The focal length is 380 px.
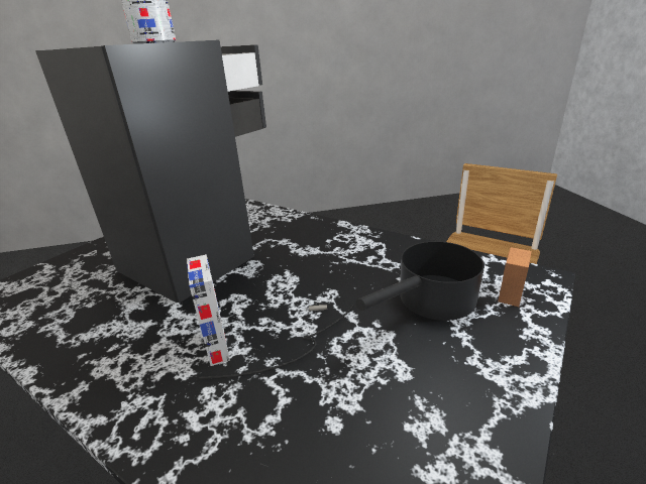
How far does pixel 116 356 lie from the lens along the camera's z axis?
73.7cm

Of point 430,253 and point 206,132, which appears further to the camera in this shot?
point 430,253

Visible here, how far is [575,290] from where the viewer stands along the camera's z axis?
2.341 metres

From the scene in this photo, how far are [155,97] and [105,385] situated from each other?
53.7 cm

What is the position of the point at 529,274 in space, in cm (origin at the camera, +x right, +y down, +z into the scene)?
(49.3, 7.8, 90.6)

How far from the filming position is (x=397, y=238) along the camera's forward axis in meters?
1.101

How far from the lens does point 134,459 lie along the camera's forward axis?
550mm

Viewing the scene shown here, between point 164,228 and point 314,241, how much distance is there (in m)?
0.441

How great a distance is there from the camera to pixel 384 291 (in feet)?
2.246

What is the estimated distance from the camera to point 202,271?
0.649m

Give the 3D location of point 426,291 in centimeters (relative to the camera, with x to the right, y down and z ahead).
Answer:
(20.7, 10.0, 75.9)

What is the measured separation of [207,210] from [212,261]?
0.434 feet

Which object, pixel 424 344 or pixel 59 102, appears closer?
pixel 424 344

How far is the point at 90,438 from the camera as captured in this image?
58.4 cm

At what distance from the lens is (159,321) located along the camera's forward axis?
825mm

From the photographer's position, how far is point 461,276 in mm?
879

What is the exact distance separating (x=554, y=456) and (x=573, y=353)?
25.06 inches

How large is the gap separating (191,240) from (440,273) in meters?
0.591

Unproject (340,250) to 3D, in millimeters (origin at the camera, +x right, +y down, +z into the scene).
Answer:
(49, 24, 1056)

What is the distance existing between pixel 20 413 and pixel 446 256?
6.704 ft
